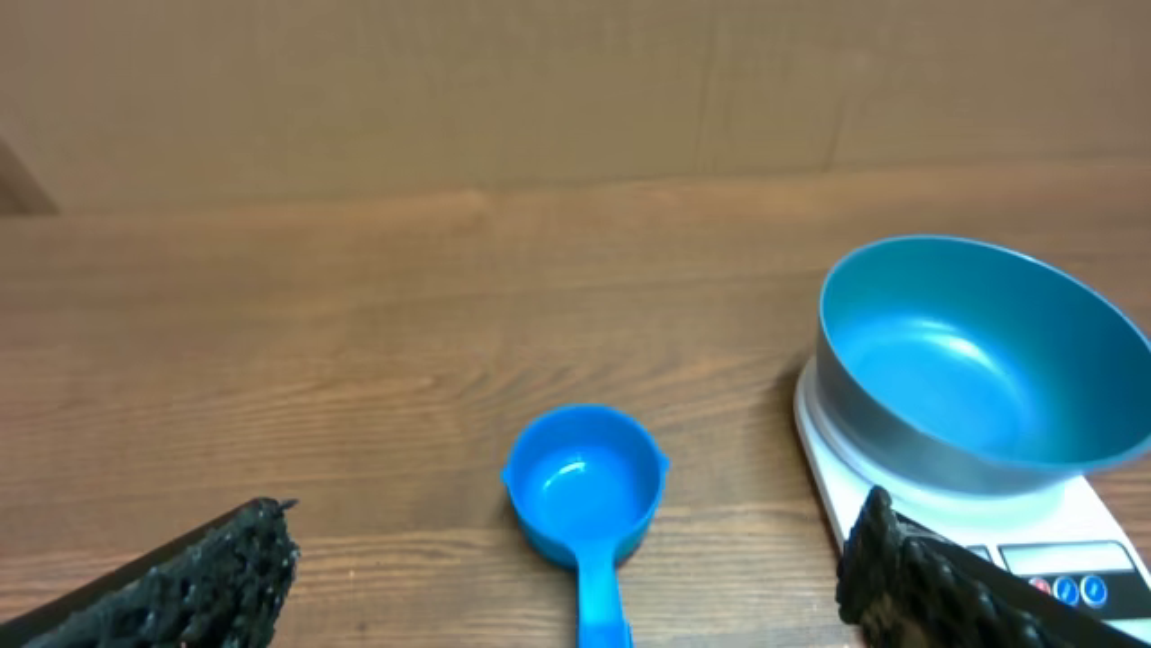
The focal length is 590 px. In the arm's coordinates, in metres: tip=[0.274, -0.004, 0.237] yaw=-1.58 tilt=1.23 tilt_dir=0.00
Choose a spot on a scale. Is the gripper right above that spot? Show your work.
Scale: pixel (1049, 533)
Where the gripper would land: below the image
Gap right in the image ≈ 0.260 m
Gap up in the image ≈ 0.101 m
Image right, in the arm's axes = (cos(yaw), sin(yaw)) = (cos(-1.58), sin(-1.58)) = (-0.009, -1.000)
Image up, in the arm's axes = (-sin(yaw), cos(yaw)) = (1.000, -0.009)
Move = gap right × image right + gap up × image up = 0.260 × (-0.009, -1.000) + 0.101 × (1.000, -0.009) = (0.099, -0.261) m
New position = tip + move = (0.274, -0.004) + (0.099, -0.261) = (0.373, -0.265) m
Length of the move = √(0.099² + (-0.261)²) = 0.279 m
Lined up (within 0.02 m)? 0.279 ≥ 0.02, so no
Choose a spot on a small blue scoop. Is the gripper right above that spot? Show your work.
Small blue scoop: pixel (585, 470)
Where the gripper would land: below the image
Gap right in the image ≈ 0.003 m
Gap up in the image ≈ 0.151 m
Image right, in the arm's axes = (cos(yaw), sin(yaw)) = (cos(-1.58), sin(-1.58)) = (-0.009, -1.000)
Image up, in the arm's axes = (-sin(yaw), cos(yaw)) = (1.000, -0.009)
Move = gap right × image right + gap up × image up = 0.003 × (-0.009, -1.000) + 0.151 × (1.000, -0.009) = (0.151, -0.004) m
New position = tip + move = (0.274, -0.004) + (0.151, -0.004) = (0.425, -0.008) m
Length of the move = √(0.151² + (-0.004)²) = 0.151 m
Lined up (within 0.02 m)? 0.151 ≥ 0.02, so no
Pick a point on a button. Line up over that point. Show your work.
Button: pixel (1092, 587)
Where the gripper would land: below the image
Gap right in the image ≈ 0.268 m
Gap up in the image ≈ 0.074 m
Image right, in the arm's axes = (cos(yaw), sin(yaw)) = (cos(-1.58), sin(-1.58)) = (-0.009, -1.000)
Image up, in the arm's axes = (-sin(yaw), cos(yaw)) = (1.000, -0.009)
Move = gap right × image right + gap up × image up = 0.268 × (-0.009, -1.000) + 0.074 × (1.000, -0.009) = (0.072, -0.269) m
New position = tip + move = (0.274, -0.004) + (0.072, -0.269) = (0.346, -0.273) m
Length of the move = √(0.072² + (-0.269)²) = 0.278 m
Lined up already (within 0.02 m)? 0.278 ≥ 0.02, so no
